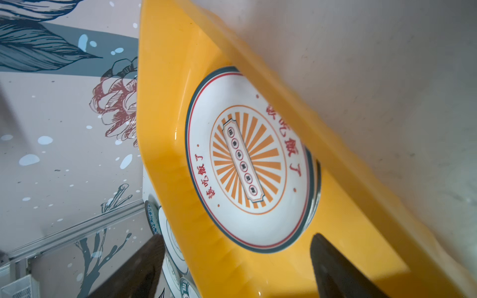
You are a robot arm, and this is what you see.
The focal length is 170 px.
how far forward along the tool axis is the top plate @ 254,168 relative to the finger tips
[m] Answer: 0.085
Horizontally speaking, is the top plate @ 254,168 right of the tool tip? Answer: yes
